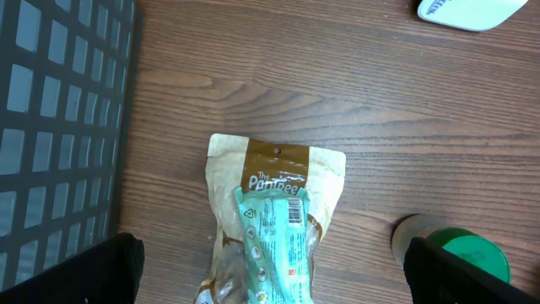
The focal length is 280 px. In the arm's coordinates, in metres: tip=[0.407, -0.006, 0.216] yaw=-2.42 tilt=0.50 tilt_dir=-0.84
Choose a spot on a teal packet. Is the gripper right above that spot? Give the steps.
Teal packet: at (272, 209)
Spot straight below the gripper: (271, 193)
Error right in the image ≈ 0.002 m
Error up in the image ≈ -0.015 m
Image right, in the arm's axes = (cos(yaw), sin(yaw)) = (cos(-2.42), sin(-2.42)) = (-0.751, -0.661)
Image up, in the arm's axes = (-sin(yaw), cos(yaw)) = (0.661, -0.751)
Move = error right · image right + error up · image up = 0.002 · (-0.751, -0.661) + (-0.015) · (0.661, -0.751) = (-0.011, 0.010) m
Target = tip + move = (0.407, -0.006) + (-0.011, 0.010) = (0.396, 0.004) m
Length of the move = √((-0.011)² + 0.010²) = 0.015 m
Lined up (within 0.02 m)? 0.015 < 0.02, so yes
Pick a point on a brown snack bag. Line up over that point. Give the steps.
Brown snack bag: at (254, 165)
Spot straight below the gripper: (271, 193)
Error right in the image ≈ -0.018 m
Error up in the image ≈ 0.028 m
Image right, in the arm's axes = (cos(yaw), sin(yaw)) = (cos(-2.42), sin(-2.42)) = (-0.751, -0.661)
Image up, in the arm's axes = (-sin(yaw), cos(yaw)) = (0.661, -0.751)
Move = error right · image right + error up · image up = -0.018 · (-0.751, -0.661) + 0.028 · (0.661, -0.751) = (0.032, -0.009) m
Target = tip + move = (0.407, -0.006) + (0.032, -0.009) = (0.439, -0.015) m
Length of the move = √(0.032² + (-0.009)²) = 0.033 m
Lined up before moving (within 0.02 m)? 0.033 ≥ 0.02, so no
